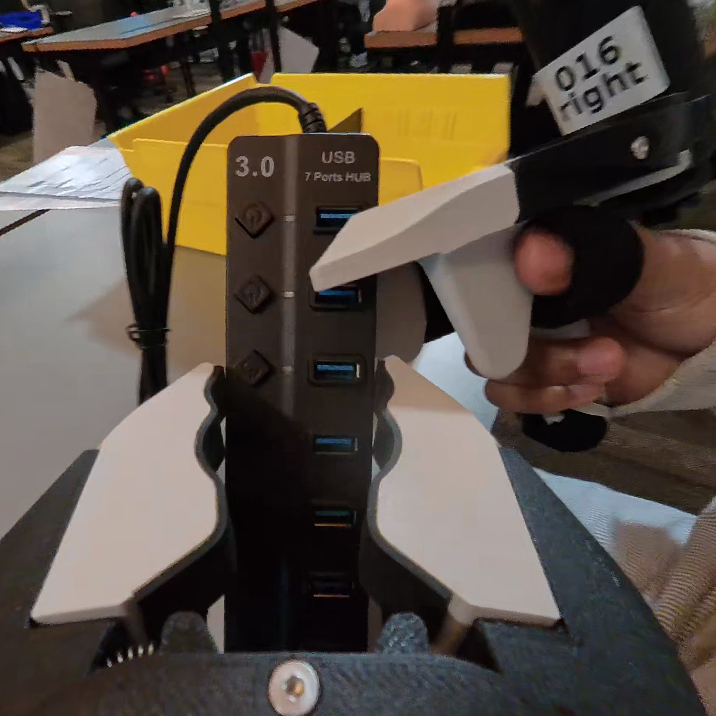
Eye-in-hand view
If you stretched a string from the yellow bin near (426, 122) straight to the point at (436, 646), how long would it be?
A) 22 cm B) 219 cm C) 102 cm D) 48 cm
D
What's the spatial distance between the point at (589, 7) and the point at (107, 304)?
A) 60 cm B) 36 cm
B
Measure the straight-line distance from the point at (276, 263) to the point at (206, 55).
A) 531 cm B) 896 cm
A
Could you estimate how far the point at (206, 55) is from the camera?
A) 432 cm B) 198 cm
A
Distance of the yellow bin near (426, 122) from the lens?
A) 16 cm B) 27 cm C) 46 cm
C
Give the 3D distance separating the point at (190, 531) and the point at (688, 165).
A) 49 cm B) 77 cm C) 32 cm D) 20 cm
D
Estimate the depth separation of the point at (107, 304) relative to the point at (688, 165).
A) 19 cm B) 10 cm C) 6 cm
A
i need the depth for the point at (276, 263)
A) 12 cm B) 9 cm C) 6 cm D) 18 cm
A
